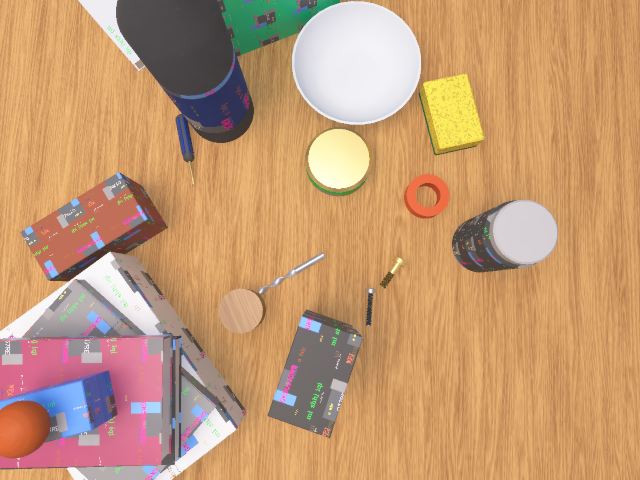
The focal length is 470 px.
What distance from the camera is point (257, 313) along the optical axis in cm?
57.8

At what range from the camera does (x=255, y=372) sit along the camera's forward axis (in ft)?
1.985

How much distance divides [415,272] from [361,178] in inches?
5.58

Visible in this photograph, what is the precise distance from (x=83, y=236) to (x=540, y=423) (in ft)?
1.972

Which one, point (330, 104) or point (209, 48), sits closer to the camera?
point (209, 48)

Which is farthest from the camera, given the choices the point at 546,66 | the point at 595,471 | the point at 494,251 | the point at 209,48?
the point at 546,66

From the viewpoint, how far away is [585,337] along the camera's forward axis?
0.611m

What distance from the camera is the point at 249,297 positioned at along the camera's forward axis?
580 millimetres

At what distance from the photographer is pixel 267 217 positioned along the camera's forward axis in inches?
24.67

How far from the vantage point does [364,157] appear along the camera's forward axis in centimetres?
60.0

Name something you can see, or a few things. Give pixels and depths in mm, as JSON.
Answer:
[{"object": "bowl", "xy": [356, 62], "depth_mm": 646}]

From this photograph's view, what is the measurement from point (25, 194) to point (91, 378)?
337 mm

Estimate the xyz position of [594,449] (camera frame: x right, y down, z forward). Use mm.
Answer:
(345, 263, 596)

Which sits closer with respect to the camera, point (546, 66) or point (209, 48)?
point (209, 48)

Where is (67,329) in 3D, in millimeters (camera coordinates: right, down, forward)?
(-271, 96, 510)

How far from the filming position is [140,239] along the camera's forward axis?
1.974 feet

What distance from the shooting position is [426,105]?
0.621 meters

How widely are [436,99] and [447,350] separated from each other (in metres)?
0.323
